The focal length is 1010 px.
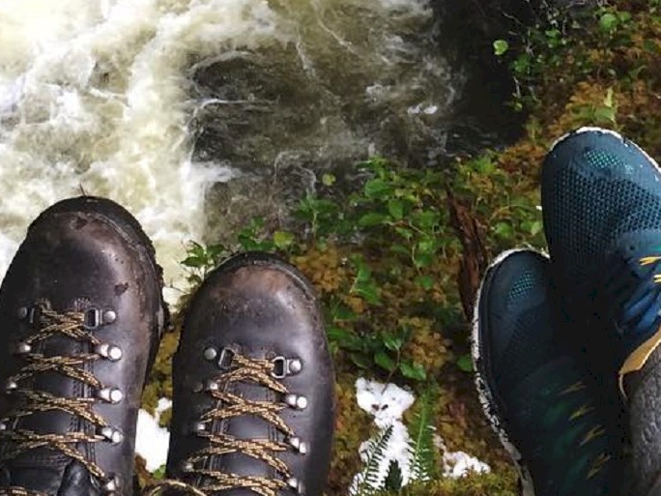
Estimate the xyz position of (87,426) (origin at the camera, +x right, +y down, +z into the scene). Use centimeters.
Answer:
(-55, 40, 227)

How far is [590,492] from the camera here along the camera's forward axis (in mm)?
1897

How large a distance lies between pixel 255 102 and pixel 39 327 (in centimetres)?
314

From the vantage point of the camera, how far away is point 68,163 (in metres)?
5.23

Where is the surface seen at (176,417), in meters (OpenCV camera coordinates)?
(-0.37, 0.41, 2.44)

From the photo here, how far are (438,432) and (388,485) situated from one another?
2.64ft

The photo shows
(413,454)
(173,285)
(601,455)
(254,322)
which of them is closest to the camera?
(601,455)

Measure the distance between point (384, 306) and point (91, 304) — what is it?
1.60 metres

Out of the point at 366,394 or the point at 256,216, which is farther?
the point at 256,216

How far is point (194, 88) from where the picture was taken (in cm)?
550

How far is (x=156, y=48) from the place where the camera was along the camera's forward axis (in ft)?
18.5

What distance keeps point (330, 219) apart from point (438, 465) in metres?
1.29

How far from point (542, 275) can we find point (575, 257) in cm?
14

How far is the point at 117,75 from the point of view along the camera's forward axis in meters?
5.54

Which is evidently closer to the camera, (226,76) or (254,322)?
(254,322)

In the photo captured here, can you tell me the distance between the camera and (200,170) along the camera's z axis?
17.1 feet

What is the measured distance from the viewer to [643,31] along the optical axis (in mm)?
4653

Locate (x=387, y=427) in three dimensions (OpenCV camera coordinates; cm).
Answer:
(20, 62, 348)

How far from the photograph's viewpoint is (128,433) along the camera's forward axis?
7.65ft

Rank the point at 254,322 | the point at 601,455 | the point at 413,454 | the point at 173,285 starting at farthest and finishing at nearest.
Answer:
the point at 173,285
the point at 413,454
the point at 254,322
the point at 601,455

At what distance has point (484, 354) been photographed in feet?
8.46

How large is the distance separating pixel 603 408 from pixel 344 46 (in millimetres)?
3870

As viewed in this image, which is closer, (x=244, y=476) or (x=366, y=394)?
(x=244, y=476)
